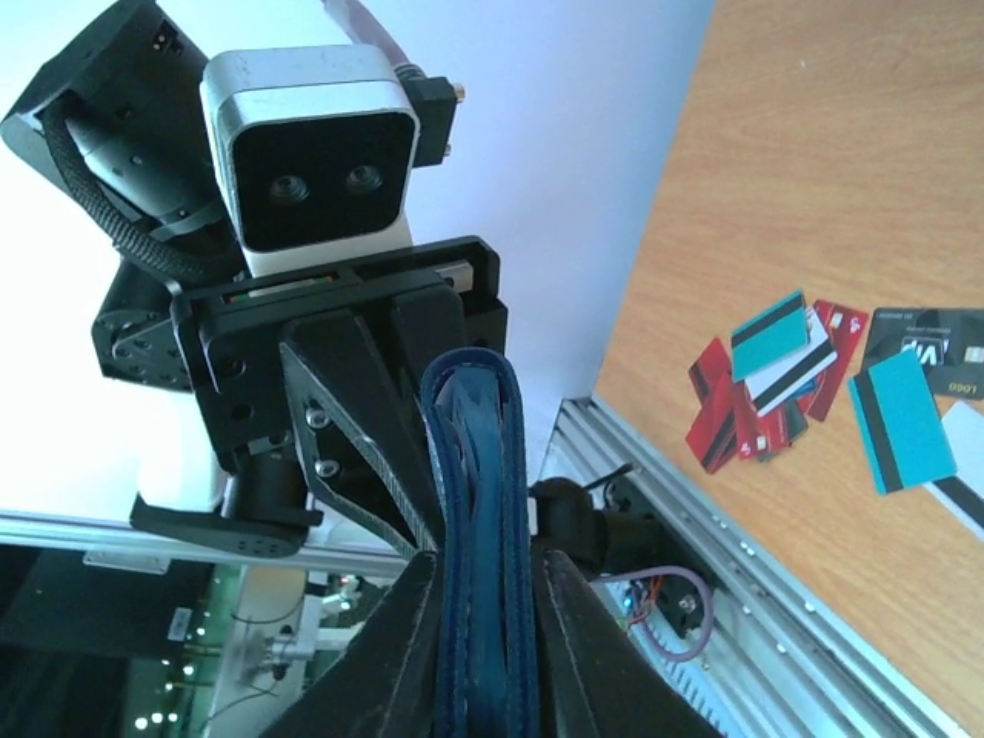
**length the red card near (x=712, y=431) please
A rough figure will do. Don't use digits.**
Seven centimetres.

